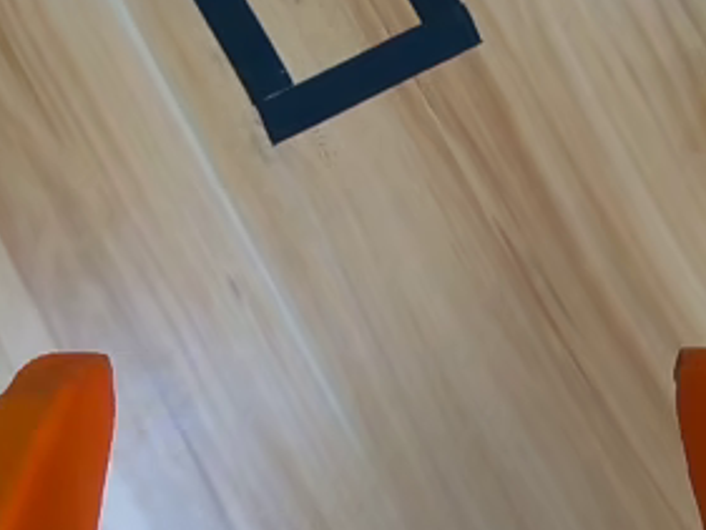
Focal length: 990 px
> Report the depth value at the spot at (x=543, y=69). Don't use digits.
forty-three centimetres
> How far do you reckon the spot at (x=373, y=134) is from the spot at (x=33, y=33)? Don't use digits.
fifteen centimetres
> Please report the distance between the lens and the spot at (x=244, y=463). Don't use digits.
forty centimetres
> Estimate how far from the lens the spot at (x=33, y=33) is. Don't use digits.
forty-three centimetres
> Depth estimate for the spot at (x=222, y=418), please. Don't use digits.
forty centimetres
> Estimate how far from the lens the spot at (x=355, y=491) is. Don't use digits.
forty centimetres
> Quick one: depth of the spot at (x=373, y=134)? Don't use digits.
forty-three centimetres
